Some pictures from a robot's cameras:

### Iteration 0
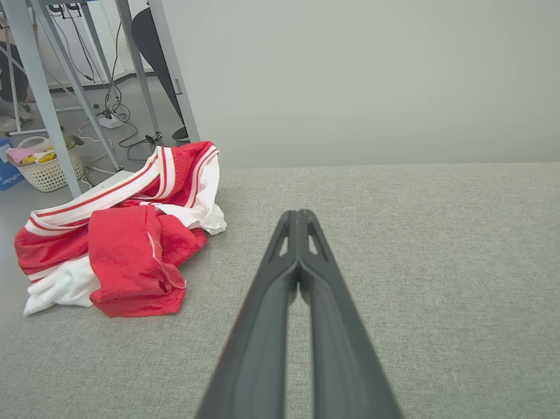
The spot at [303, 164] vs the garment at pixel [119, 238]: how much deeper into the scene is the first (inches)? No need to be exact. 17 in
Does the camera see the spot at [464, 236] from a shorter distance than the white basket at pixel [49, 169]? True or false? true

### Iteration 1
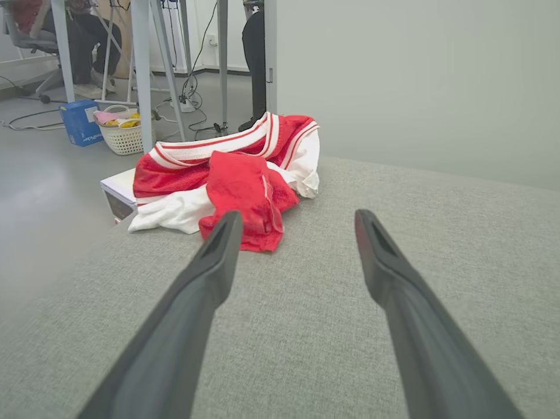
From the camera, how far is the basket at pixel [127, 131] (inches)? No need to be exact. 46 in
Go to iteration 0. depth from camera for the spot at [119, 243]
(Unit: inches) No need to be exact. 10 in
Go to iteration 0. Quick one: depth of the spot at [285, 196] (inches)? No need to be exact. 14 in
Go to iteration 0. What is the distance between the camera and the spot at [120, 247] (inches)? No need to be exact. 10 in
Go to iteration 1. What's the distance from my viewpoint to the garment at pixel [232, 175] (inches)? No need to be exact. 11 in
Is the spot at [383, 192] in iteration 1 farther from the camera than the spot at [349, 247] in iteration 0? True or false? true
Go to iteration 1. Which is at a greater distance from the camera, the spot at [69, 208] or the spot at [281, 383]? the spot at [69, 208]
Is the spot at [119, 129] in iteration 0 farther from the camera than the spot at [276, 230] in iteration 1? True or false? true
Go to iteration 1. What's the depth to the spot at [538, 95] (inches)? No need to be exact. 19 in
